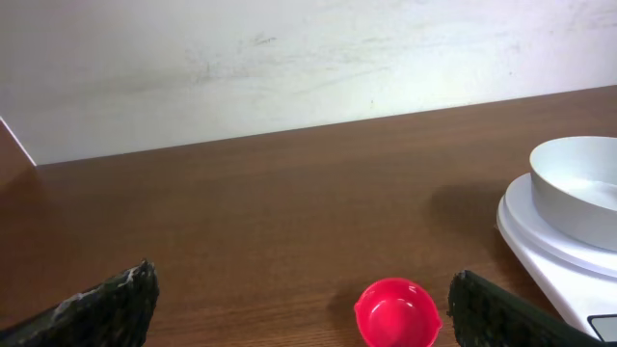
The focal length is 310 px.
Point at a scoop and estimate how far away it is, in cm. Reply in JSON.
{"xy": [397, 316], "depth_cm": 24.4}
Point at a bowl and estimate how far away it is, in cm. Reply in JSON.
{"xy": [573, 160], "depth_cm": 29.9}
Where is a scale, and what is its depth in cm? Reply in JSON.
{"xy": [571, 266], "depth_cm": 24.6}
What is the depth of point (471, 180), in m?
0.405
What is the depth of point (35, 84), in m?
0.568
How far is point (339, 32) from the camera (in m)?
0.541
